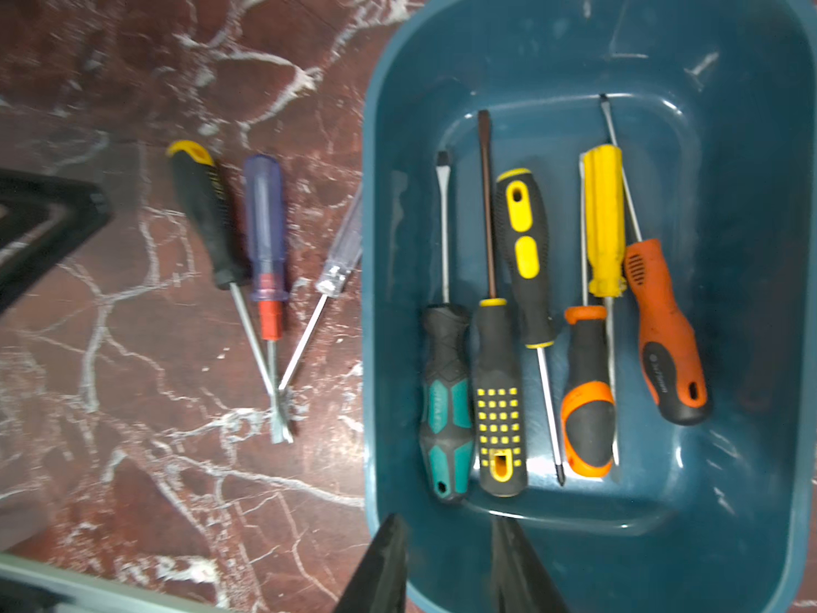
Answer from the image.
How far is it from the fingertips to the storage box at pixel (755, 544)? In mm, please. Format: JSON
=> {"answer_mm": 133}
